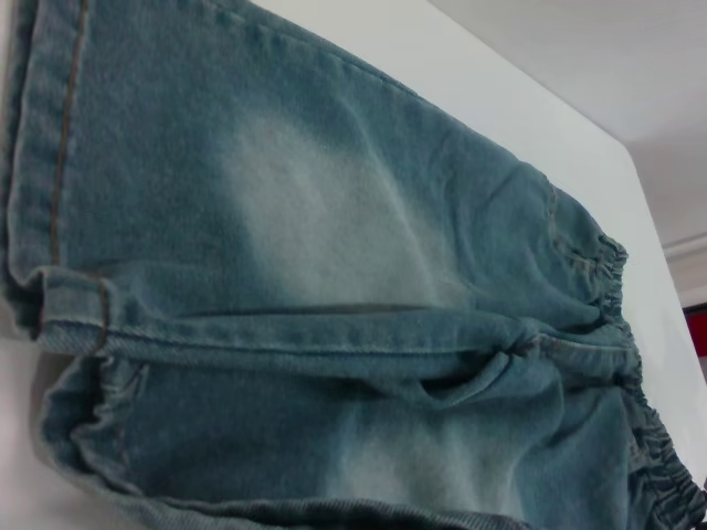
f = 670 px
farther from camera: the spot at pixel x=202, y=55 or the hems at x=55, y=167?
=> The spot at pixel x=202, y=55.
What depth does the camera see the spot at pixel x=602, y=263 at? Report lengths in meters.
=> ~0.536 m.
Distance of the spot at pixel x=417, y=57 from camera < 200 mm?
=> No.
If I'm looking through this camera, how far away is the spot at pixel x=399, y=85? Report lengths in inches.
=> ~14.6 in.
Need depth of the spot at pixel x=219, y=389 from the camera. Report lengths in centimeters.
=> ~22.2 cm.
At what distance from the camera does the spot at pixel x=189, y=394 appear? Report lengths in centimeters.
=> ~21.3 cm.
